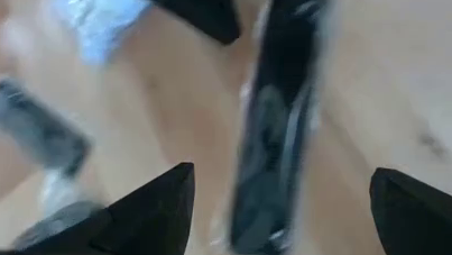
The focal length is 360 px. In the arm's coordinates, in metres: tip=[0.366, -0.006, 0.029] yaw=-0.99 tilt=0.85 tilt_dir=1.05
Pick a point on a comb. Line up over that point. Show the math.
Comb: at (277, 115)
Where the gripper would land: (323, 197)
Error right in the image ≈ -0.018 m
Error up in the image ≈ 0.038 m
Image right, in the arm's axes = (cos(yaw), sin(yaw)) = (cos(-0.99), sin(-0.99)) = (0.549, -0.836)
Image up, in the arm's axes = (-sin(yaw), cos(yaw)) = (0.836, 0.549)
Move = error right × image right + error up × image up = -0.018 × (0.549, -0.836) + 0.038 × (0.836, 0.549) = (0.022, 0.036) m
Goal = tip + move = (0.366, -0.006) + (0.022, 0.036) = (0.388, 0.030) m
Distance to move = √(0.022² + 0.036²) = 0.042 m
Already lined up (within 0.02 m)? 0.042 ≥ 0.02, so no
